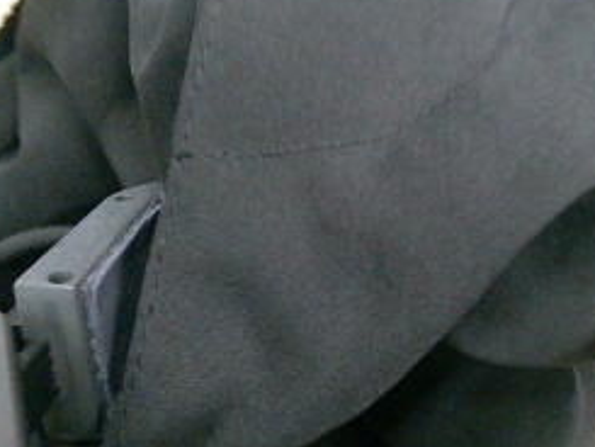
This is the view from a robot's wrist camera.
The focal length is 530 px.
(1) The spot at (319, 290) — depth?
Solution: approx. 7 cm
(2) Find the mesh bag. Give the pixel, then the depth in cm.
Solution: No mesh bag in view, so I can't say.
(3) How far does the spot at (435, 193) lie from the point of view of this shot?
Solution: approx. 7 cm
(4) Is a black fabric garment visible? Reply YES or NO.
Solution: YES
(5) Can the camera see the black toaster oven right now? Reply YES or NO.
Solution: NO
